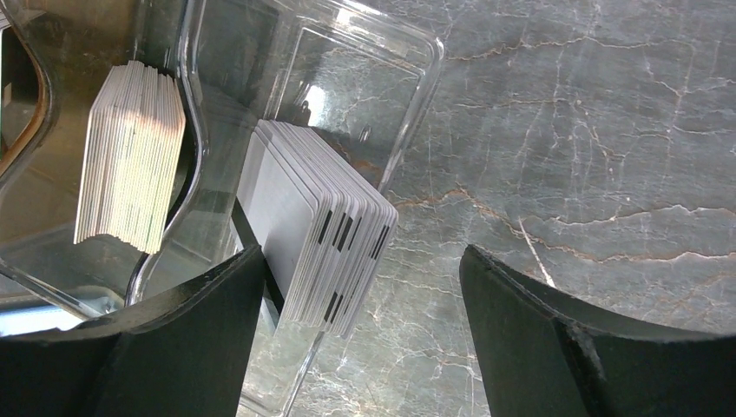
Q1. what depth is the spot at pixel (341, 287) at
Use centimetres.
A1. 13.2 cm

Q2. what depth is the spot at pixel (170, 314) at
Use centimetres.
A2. 8.1 cm

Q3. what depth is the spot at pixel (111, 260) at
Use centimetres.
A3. 24.4 cm

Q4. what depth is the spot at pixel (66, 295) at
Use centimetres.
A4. 17.3 cm

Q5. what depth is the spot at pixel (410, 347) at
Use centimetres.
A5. 20.8 cm

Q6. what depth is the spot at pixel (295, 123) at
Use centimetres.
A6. 18.7 cm

